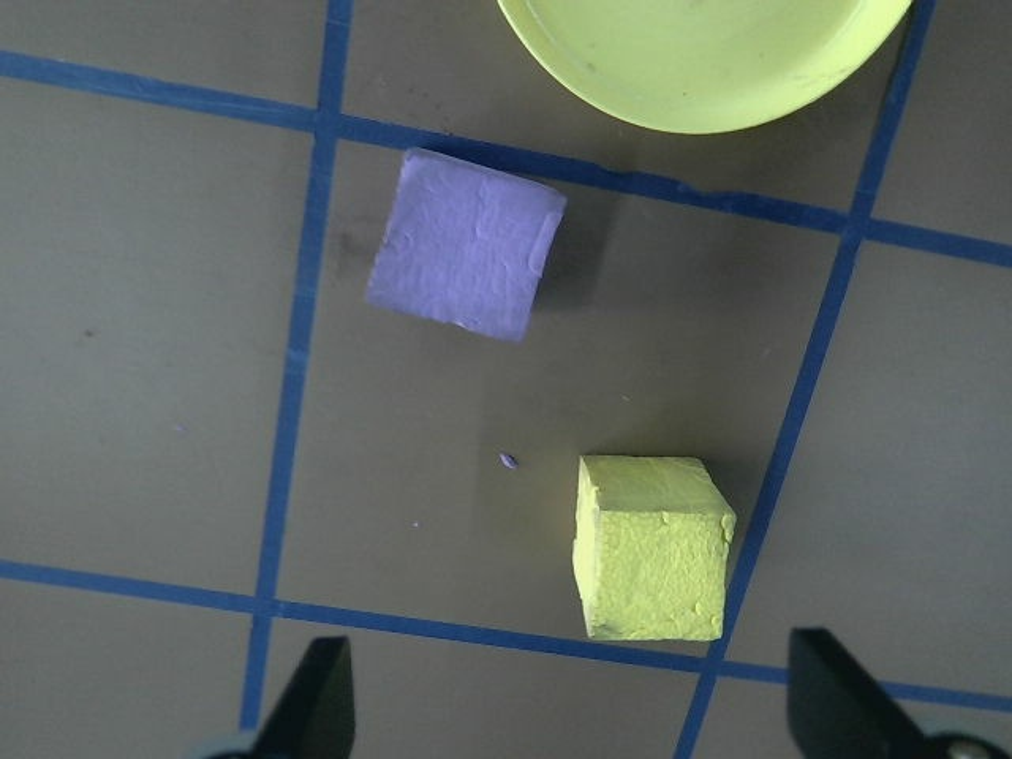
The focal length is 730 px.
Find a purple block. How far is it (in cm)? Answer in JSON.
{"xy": [468, 241], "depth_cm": 26.7}
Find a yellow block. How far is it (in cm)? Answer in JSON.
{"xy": [652, 546], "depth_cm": 30.3}
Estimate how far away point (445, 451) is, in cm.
35.2
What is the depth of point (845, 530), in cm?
37.5
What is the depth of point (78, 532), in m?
0.355
